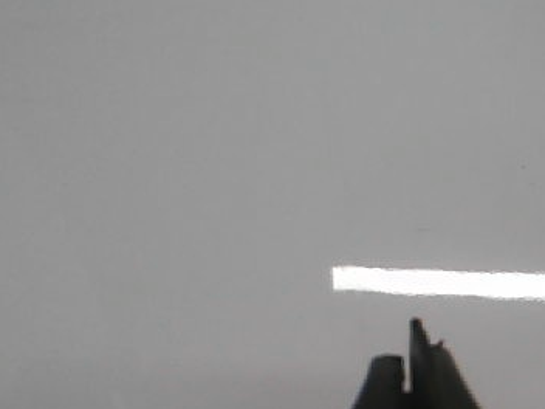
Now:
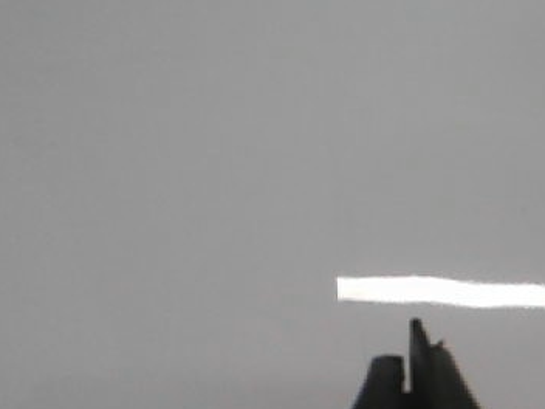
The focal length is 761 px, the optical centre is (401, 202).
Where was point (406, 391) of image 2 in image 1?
on the gripper
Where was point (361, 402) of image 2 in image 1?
on the gripper
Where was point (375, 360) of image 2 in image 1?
on the gripper
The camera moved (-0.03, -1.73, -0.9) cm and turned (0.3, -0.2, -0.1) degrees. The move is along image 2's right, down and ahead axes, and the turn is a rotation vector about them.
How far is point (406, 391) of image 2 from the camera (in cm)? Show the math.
Same point in image 1: it moves with the camera, so can't triangulate
Depth ~ 10.2 cm
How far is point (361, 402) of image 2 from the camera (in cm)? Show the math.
Same point in image 1: it moves with the camera, so can't triangulate
Depth ~ 9.6 cm
